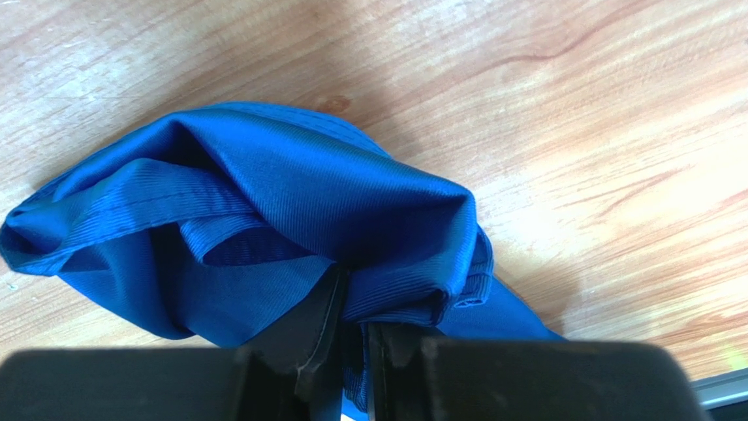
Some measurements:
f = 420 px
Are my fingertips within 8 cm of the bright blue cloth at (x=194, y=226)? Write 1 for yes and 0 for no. 1
